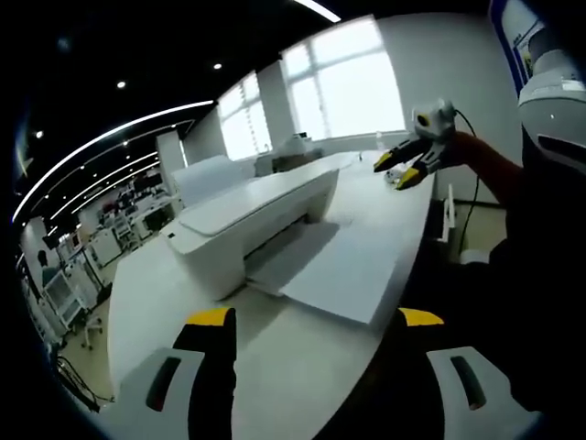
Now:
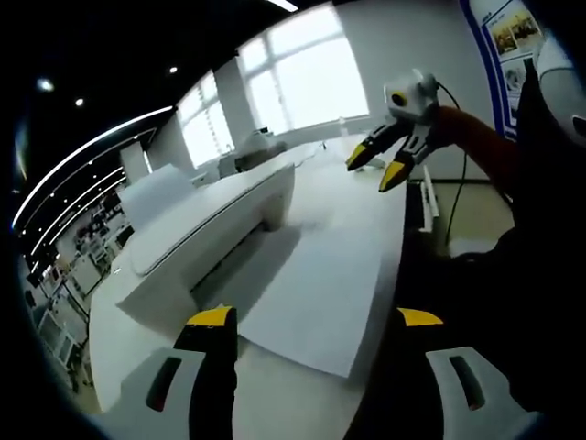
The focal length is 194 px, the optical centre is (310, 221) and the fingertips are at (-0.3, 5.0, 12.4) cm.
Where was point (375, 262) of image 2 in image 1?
[396, 251]
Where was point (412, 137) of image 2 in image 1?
[429, 152]
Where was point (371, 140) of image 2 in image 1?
[396, 151]
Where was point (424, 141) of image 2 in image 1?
[438, 156]
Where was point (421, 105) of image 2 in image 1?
[440, 127]
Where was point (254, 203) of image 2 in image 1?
[305, 196]
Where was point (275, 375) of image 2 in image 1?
[307, 329]
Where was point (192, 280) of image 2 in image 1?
[245, 252]
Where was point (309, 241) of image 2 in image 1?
[344, 235]
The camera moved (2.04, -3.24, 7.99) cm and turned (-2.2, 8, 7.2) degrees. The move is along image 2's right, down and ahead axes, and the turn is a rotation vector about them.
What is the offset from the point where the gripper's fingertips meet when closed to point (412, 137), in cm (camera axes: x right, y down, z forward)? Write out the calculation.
Same point in image 1: (429, 152)
Lens distortion: too large to triangulate
Depth ~ 21.8 cm
Right of the camera ~ 13.8 cm
Down from the camera ~ -11.3 cm
Offset = (right, down, depth) - fingertips = (13.8, -11.3, 21.8) - (-0.3, 5.0, 12.4) = (14.1, -16.3, 9.4) cm
Between the fingers? no
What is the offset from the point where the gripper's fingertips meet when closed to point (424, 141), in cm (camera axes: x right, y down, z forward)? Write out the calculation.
Same point in image 1: (438, 156)
Lens distortion: too large to triangulate
Depth ~ 20.7 cm
Right of the camera ~ 15.0 cm
Down from the camera ~ -10.5 cm
Offset = (right, down, depth) - fingertips = (15.0, -10.5, 20.7) - (-0.3, 5.0, 12.4) = (15.3, -15.5, 8.3) cm
Between the fingers? no
